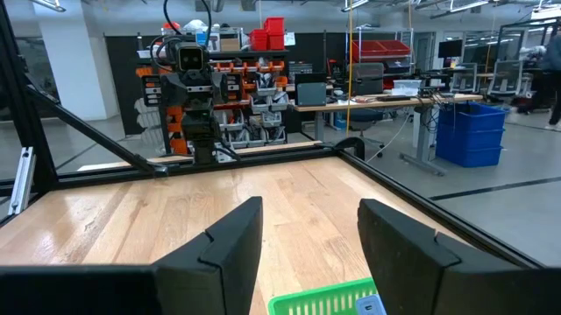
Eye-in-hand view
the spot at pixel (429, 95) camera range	2.67 meters.
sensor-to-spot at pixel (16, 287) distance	0.04 meters.
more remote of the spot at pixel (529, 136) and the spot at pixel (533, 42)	The spot at pixel (533, 42).
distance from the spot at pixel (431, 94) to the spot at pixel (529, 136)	2.30 meters.
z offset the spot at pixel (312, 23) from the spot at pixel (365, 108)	2.28 meters.
